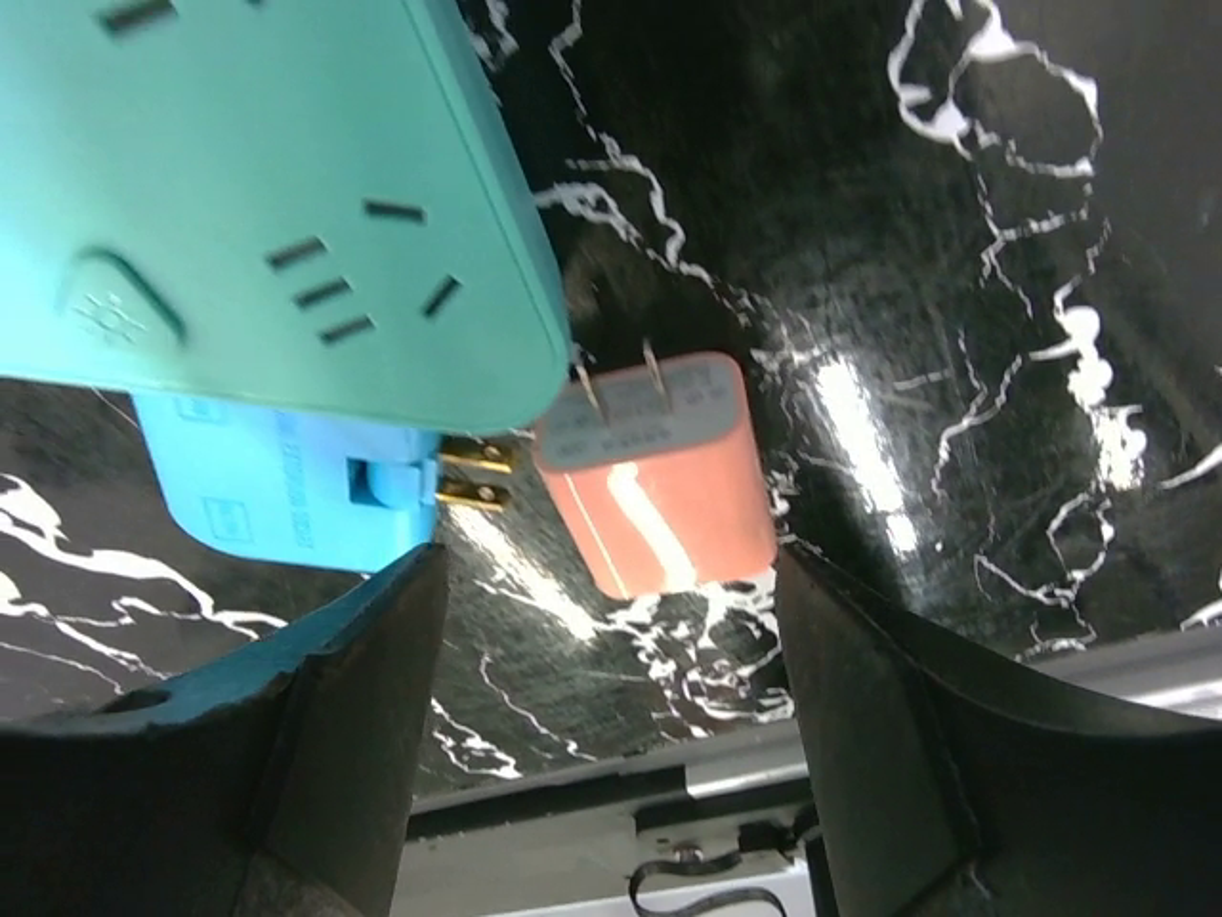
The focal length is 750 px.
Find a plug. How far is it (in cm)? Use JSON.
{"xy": [646, 459], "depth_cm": 13.7}
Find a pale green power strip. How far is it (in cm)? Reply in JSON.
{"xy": [264, 199], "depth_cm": 9.1}
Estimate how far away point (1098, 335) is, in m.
0.149
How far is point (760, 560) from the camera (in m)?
0.158
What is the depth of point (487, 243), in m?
0.101
